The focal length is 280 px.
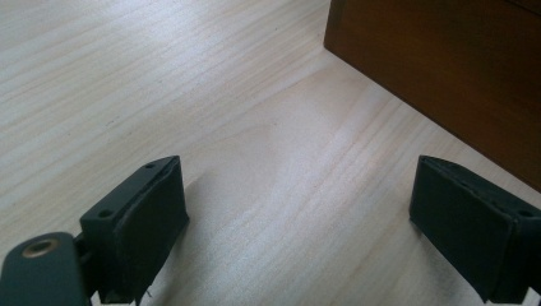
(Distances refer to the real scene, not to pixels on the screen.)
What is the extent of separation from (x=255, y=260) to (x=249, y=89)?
0.076 metres

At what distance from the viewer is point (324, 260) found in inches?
3.72

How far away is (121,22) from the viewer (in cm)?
15.4

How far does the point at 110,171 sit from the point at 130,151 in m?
0.011

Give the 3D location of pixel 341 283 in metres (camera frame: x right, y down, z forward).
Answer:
(0.023, 0.043, 0.091)

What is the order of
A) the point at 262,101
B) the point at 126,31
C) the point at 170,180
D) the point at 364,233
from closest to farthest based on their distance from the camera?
the point at 170,180 → the point at 364,233 → the point at 262,101 → the point at 126,31

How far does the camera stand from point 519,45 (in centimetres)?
8.3

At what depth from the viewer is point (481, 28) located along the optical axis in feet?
0.287

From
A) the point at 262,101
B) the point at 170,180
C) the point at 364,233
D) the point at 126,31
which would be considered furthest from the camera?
the point at 126,31

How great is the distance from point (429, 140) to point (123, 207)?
116 millimetres

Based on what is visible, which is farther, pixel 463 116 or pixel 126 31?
pixel 126 31

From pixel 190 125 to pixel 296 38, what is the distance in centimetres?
7.3

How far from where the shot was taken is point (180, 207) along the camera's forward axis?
8.5cm

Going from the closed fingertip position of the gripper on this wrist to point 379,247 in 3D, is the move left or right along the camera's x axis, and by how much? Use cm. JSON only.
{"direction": "right", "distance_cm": 2.9}

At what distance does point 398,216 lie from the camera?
0.102 metres

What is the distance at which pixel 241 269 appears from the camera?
93mm

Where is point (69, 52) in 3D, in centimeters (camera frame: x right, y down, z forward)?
(-10.5, -5.2, 14.3)

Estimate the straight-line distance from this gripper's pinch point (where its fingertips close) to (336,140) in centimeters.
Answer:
2.2

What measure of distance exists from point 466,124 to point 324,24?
8.7cm

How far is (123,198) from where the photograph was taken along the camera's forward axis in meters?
0.063

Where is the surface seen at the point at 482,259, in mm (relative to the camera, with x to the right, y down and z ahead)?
(49, 25, 64)

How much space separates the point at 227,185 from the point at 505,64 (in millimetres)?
103

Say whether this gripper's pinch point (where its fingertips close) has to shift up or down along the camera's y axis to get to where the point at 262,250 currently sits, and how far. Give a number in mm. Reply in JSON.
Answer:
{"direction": "down", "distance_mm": 26}

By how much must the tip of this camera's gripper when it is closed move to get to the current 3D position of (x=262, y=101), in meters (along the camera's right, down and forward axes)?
(-0.013, -0.031, 0.013)

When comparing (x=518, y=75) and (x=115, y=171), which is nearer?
(x=518, y=75)

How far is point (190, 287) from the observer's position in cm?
9.1

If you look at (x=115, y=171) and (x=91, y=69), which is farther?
(x=91, y=69)
